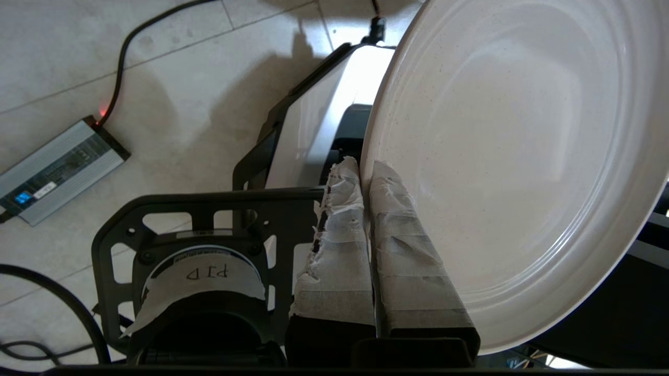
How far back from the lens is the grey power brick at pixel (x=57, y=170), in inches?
24.1 inches
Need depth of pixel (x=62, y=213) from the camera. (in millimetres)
678 millimetres
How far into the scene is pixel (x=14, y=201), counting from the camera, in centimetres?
60.5 centimetres
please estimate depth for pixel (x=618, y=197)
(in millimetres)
188 millimetres
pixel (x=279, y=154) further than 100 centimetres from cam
No
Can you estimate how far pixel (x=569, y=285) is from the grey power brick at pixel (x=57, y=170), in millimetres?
770 millimetres
